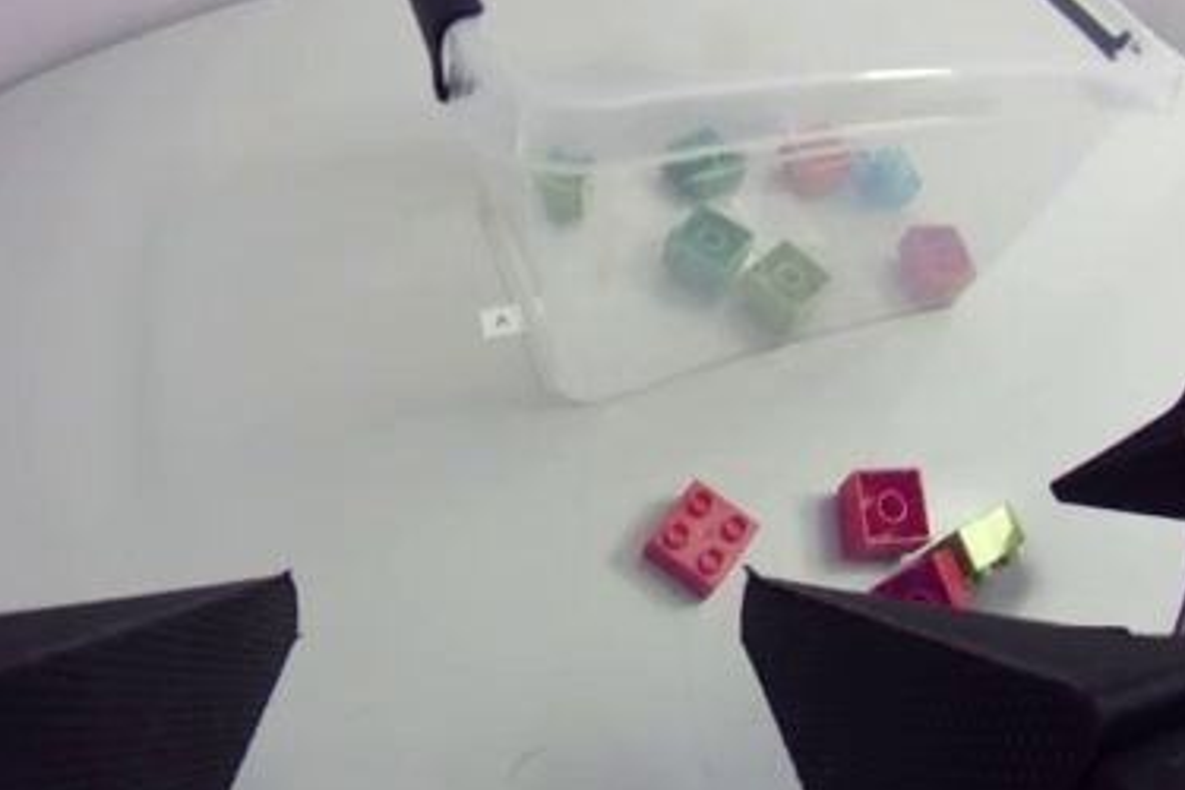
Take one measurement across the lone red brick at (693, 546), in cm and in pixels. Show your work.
True size ≈ 3.7 cm
Edge pixels: (668, 580), (727, 501)
Size in pixels = √((727 − 668)² + (580 − 501)²) = 99 px
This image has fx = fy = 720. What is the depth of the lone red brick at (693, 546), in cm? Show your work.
Depth = focal length × true size / size in pixels = 720 × 3.7 / 99 = 26.9 cm
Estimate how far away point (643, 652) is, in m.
0.255
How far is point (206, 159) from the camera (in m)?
0.396
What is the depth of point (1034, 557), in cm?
25.9
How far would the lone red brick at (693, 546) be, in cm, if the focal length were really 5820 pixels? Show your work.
Depth = focal length × true size / size in pixels = 5820 × 3.7 / 99 = 217.5 cm
